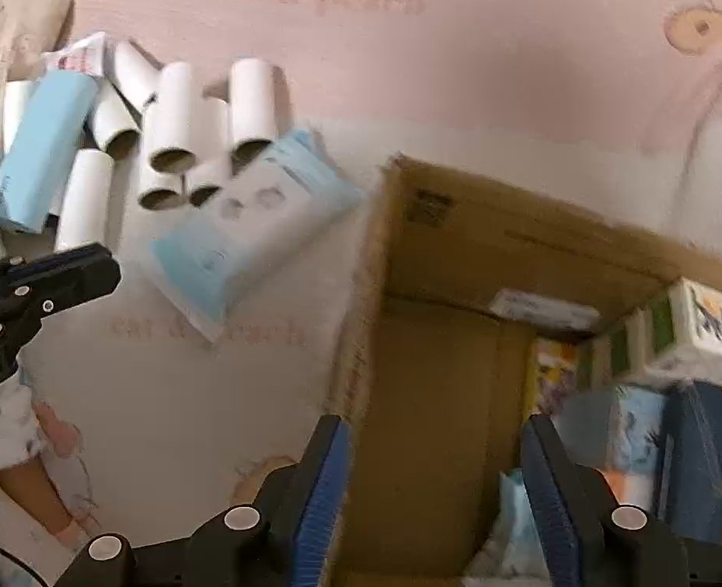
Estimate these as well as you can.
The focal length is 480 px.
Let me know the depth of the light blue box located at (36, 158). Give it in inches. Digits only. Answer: 13.4
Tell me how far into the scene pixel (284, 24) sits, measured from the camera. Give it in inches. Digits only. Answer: 16.8
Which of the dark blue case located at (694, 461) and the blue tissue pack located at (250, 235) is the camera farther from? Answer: blue tissue pack
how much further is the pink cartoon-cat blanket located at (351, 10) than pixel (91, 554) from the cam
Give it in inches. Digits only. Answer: 13.7
